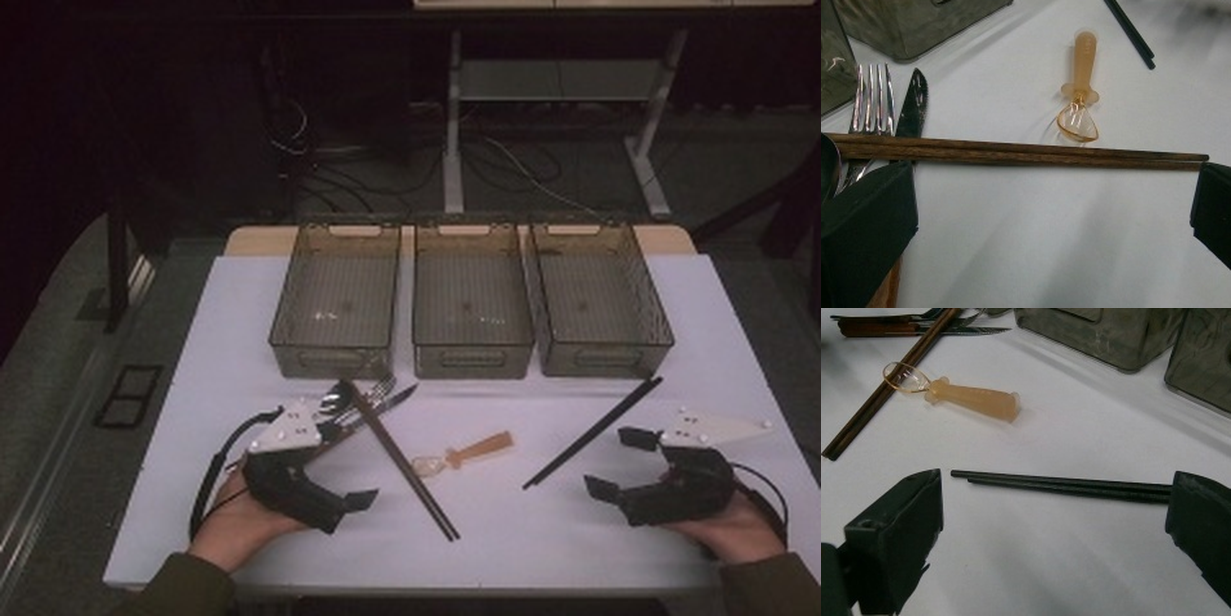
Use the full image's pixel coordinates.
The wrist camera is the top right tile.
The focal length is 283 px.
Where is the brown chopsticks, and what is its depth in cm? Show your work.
Location: (1013, 152)
Endpoints: (1016, 164), (1017, 144)
Span in the image = √((1017 − 1016)² + (164 − 144)²) = 20 px
True span ≈ 1.2 cm
Distance from the camera = focal length × true span ÷ span in the image = 283 × 1.2 ÷ 20 = 17.0 cm
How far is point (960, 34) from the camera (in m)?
0.239
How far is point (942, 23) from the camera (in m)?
0.215
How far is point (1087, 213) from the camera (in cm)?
15.0
